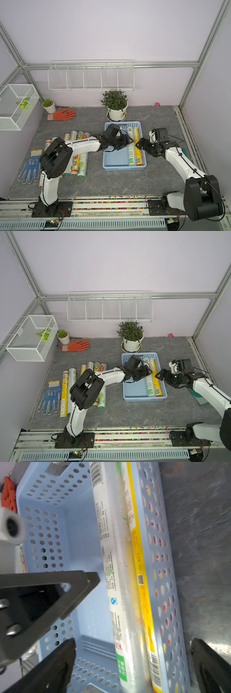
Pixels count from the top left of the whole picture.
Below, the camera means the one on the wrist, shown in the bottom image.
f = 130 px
In the camera's picture, would you move the gripper up or down to point at the white-green roll at column 116, row 574?
up
To get my fingers lined up with the yellow roll at column 143, row 590, which way and how far do I move sideways?
1.2 cm right
what depth is the basket at column 50, row 528 at
27.3 cm
how much further does the gripper need to advance to be level with the white-green roll at column 116, row 574
8.0 cm
Which way to the basket at column 50, row 528 from the tool tip, left or right?
left
how far do I still have to push forward to be even with the yellow roll at column 143, row 590
6.1 cm
